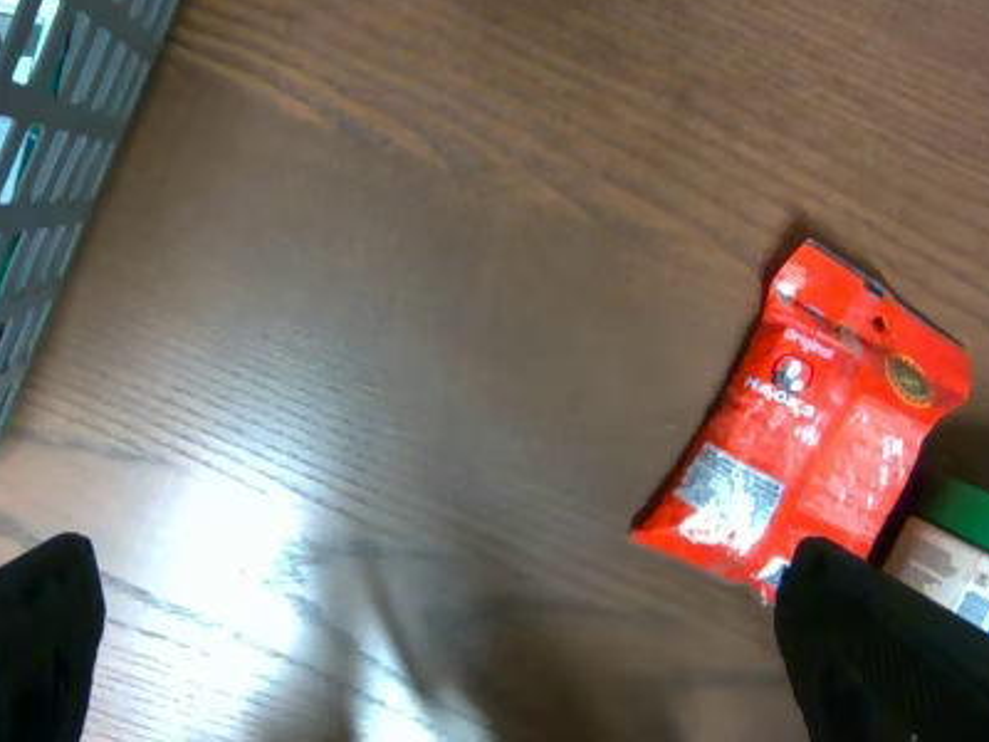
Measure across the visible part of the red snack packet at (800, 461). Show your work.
Actual span: about 15.7 cm
Opposite edges: (736, 579), (891, 298)
Span in pixels = sqrt((891 - 736)^2 + (579 - 298)^2) = 321 px
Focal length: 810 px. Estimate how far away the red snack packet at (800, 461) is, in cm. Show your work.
Depth = focal length * actual span / span in pixels = 810 * 15.7 / 321 = 39.6 cm
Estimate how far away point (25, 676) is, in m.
0.081
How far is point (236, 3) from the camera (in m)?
0.382
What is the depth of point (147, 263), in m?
0.389
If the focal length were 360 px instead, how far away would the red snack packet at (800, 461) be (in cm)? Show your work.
Depth = focal length * actual span / span in pixels = 360 * 15.7 / 321 = 17.6 cm
